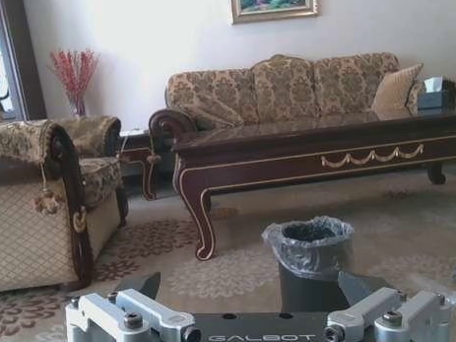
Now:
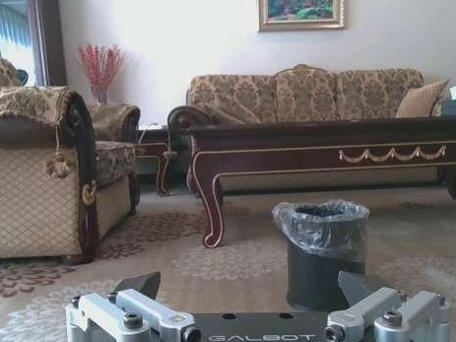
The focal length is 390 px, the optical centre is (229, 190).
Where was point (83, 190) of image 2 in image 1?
[73, 219]
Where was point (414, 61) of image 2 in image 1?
[389, 43]
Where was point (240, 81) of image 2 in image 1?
[218, 77]
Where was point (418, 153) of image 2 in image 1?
[396, 153]
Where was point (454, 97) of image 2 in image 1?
[429, 89]
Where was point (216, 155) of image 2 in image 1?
[201, 171]
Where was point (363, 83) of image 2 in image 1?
[340, 70]
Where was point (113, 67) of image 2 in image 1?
[88, 71]
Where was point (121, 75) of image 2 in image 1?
[97, 78]
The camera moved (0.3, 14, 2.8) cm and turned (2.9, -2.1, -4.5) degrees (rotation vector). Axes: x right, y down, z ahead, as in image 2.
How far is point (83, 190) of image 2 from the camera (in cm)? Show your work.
In image 1: (73, 219)
Lens distortion: small
With the camera's turn undone = (73, 219) rotated by (-2.9, 2.1, 4.5) degrees = (86, 227)
Disparity in y = 227 - 190 = 37 px
Pixels from centre = 227 - 190 = 37 px
Depth = (focal length × move down - pixels from centre × move ahead) / disparity = (390 × 14 - 37 × 2.8) / 37 = (5460 - 103.6) / 37 = 5356.4 / 37 = 144.8 cm
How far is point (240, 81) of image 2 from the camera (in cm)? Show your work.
In image 1: (218, 77)
Lens distortion: small
With the camera's turn undone = (218, 77) rotated by (-2.9, 2.1, 4.5) degrees = (240, 98)
Disparity in y = 98 - 81 = 17 px
Pixels from centre = 98 - 190 = -92 px
Depth = (focal length × move down - pixels from centre × move ahead) / disparity = (390 × 14 - (-92) × 2.8) / 17 = (5460 - (-257.6)) / 17 = 5717.6 / 17 = 336.3 cm
